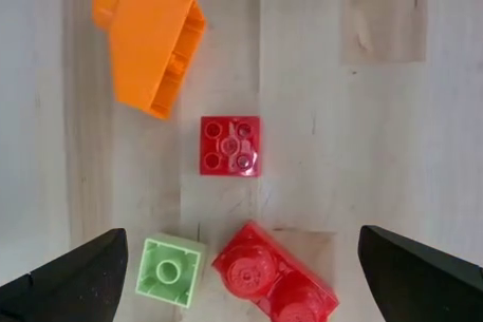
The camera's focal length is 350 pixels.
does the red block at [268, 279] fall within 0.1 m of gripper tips yep
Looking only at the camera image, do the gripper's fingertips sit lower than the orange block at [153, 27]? yep
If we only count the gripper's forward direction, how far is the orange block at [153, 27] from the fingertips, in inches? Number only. 3.7
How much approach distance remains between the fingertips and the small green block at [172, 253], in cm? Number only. 6.8
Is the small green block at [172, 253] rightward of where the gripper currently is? nope
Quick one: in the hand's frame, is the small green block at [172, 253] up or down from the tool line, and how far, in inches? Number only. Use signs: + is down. 1.7
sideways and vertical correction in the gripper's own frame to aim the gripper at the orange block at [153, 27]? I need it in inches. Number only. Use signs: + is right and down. [-1.7, -2.8]
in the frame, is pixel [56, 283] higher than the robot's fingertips nope
